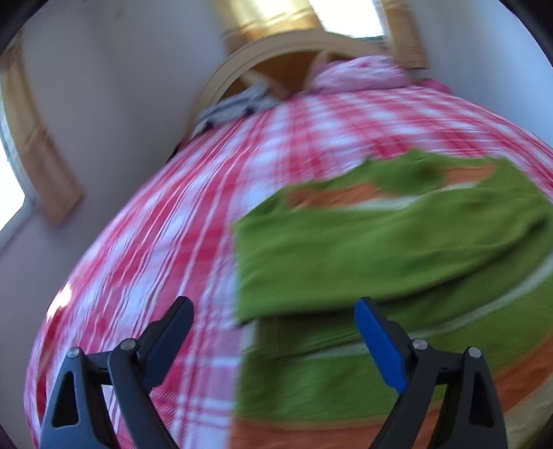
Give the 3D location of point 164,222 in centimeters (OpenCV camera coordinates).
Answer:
(-21.8, -0.7, 39.2)

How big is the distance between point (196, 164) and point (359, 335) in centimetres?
65.7

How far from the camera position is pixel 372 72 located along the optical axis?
0.953 metres

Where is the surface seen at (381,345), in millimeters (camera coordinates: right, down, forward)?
(43, 48, 71)

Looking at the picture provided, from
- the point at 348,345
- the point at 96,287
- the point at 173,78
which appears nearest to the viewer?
the point at 348,345

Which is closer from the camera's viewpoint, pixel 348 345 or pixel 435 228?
pixel 348 345

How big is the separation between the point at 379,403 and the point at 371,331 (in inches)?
2.54

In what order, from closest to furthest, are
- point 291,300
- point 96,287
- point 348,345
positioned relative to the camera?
point 348,345 < point 291,300 < point 96,287

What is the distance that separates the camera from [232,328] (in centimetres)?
17.6

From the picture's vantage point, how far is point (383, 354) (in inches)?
2.70

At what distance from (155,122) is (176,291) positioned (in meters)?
1.979

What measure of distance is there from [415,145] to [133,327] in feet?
1.741

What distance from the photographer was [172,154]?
68.48 inches

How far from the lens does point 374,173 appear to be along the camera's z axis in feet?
0.920

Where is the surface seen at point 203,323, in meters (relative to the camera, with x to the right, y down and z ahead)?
(-0.070, 0.095, 0.188)

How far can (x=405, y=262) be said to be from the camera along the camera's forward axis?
0.154m

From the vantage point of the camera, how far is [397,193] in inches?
9.44

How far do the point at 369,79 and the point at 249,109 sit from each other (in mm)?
748

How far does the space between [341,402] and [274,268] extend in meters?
0.130

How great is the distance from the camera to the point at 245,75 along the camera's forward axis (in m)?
1.359

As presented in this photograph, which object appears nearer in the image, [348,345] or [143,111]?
[348,345]

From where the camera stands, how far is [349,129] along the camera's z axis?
0.485m

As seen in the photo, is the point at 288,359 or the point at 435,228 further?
the point at 435,228
